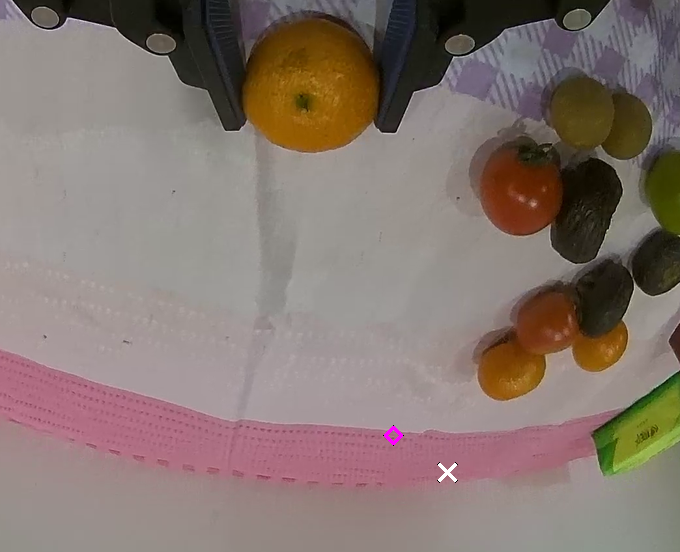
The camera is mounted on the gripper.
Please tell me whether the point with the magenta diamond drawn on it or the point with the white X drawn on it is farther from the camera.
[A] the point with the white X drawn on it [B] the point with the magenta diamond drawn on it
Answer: A
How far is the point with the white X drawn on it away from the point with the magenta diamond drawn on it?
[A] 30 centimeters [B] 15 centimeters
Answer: B
